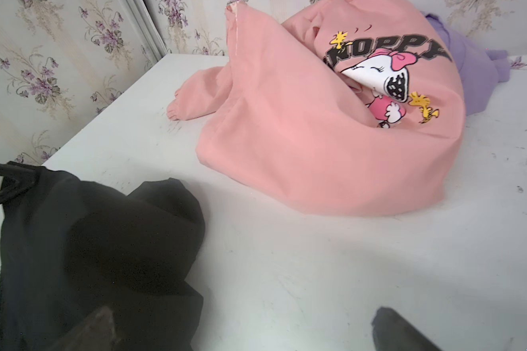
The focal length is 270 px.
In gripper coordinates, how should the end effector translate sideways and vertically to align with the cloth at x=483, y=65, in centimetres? The in-plane displacement from the gripper axis to the cloth at x=483, y=65 amounts to 31.5 cm to the right and 4.4 cm up.
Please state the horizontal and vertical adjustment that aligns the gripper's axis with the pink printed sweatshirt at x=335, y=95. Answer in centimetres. The gripper should go 10.9 cm to the right and 2.1 cm up.
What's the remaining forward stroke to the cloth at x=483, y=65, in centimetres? Close to 29.6 cm.
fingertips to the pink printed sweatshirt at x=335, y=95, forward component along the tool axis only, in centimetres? The pink printed sweatshirt at x=335, y=95 is 23.8 cm ahead.
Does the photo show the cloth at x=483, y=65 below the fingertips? No.
